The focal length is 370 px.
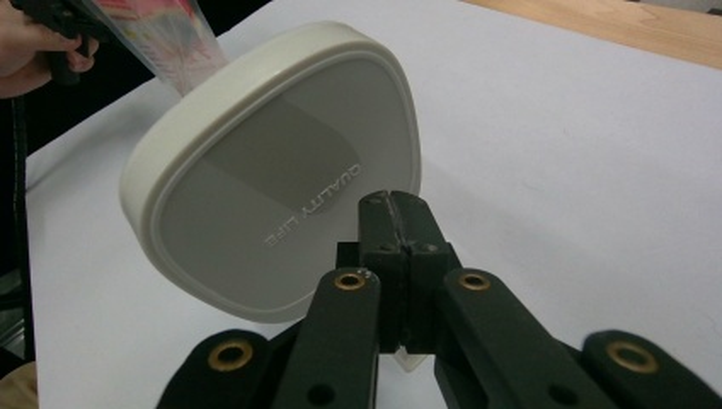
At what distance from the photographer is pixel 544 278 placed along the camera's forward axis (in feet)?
0.673

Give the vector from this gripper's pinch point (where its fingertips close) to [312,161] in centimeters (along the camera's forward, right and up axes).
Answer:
(1.6, -2.5, 2.4)

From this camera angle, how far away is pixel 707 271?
18.3 cm

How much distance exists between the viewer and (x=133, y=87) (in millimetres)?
566

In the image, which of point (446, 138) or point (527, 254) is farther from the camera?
point (446, 138)

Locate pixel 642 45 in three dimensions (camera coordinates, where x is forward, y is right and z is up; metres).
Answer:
(0.305, 0.236, 0.133)

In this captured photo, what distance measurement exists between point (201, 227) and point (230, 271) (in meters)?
0.020

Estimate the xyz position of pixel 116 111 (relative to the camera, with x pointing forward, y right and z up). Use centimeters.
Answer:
(48.6, -32.2, 12.4)

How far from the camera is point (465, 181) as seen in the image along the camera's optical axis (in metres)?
0.259

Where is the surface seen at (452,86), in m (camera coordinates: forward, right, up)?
(0.321, 0.081, 0.104)

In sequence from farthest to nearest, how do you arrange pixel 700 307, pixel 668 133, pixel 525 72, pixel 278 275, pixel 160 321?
1. pixel 525 72
2. pixel 160 321
3. pixel 668 133
4. pixel 700 307
5. pixel 278 275

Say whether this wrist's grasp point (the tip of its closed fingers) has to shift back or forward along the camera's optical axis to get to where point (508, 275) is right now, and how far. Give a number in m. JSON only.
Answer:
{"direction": "forward", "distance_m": 0.100}

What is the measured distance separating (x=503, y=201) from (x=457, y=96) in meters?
0.115

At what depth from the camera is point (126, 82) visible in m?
0.562

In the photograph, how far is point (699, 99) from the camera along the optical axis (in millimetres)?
241

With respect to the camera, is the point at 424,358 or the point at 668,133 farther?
the point at 668,133

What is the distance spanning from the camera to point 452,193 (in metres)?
0.257

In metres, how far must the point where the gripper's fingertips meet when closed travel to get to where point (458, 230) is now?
0.138

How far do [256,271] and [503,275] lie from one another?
0.478 ft

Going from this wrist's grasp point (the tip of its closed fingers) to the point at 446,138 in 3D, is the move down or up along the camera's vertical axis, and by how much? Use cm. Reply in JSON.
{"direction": "up", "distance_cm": 6.0}

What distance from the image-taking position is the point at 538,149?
0.256m

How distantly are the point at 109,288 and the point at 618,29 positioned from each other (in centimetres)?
49.0

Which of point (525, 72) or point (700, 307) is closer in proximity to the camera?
point (700, 307)

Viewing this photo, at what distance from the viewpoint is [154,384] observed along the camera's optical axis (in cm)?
23.8

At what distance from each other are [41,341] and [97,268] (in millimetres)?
65

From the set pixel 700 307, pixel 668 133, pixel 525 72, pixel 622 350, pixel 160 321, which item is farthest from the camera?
pixel 525 72

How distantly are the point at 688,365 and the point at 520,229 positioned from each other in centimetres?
9.7
